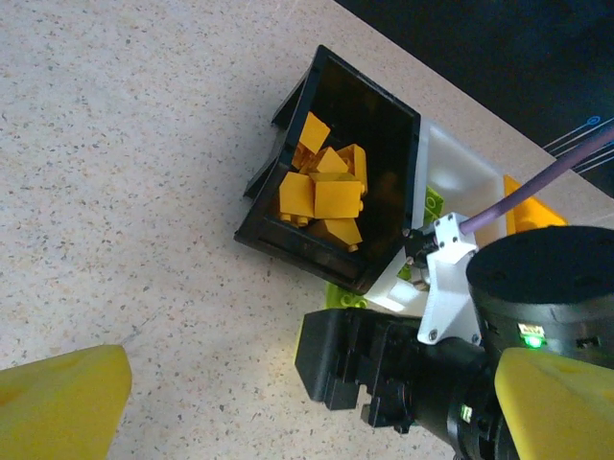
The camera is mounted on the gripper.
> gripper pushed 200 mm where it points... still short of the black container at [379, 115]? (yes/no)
yes
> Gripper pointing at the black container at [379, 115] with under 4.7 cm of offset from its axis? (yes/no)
no
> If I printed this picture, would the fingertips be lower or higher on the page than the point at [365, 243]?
lower
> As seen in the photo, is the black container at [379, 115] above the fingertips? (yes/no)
yes
